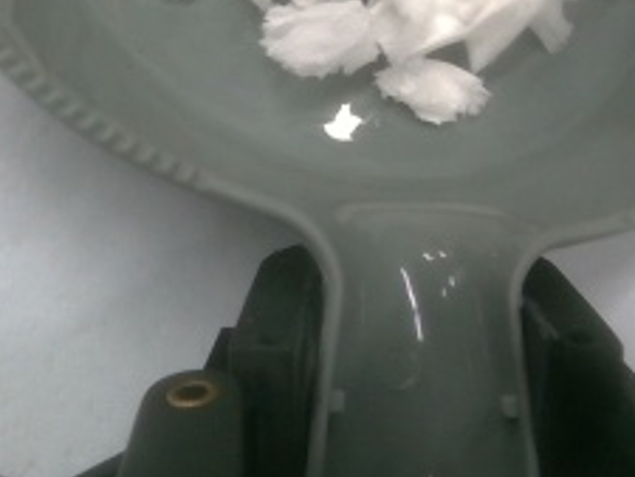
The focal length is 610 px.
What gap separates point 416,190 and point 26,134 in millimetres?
72

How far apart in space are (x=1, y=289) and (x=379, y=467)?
74 millimetres

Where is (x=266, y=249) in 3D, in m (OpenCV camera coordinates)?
(-0.009, 0.002, 0.107)

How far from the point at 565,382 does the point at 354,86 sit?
0.193 ft

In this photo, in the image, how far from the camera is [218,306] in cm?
11.3

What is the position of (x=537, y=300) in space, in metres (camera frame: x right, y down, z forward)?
(0.030, 0.008, 0.081)

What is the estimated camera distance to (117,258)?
0.368ft

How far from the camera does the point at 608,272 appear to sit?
0.128m

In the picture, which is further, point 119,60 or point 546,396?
point 119,60

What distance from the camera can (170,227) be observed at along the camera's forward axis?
115 mm

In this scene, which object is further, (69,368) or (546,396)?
(69,368)

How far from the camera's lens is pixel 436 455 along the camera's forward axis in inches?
2.84

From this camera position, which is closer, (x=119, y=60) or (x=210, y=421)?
(x=210, y=421)

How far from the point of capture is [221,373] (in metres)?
0.070

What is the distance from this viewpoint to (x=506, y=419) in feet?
0.239

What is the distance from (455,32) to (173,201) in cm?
5.9

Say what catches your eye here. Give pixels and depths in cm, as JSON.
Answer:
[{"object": "bowl", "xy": [167, 88], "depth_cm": 9.8}]

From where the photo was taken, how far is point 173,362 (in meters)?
0.109
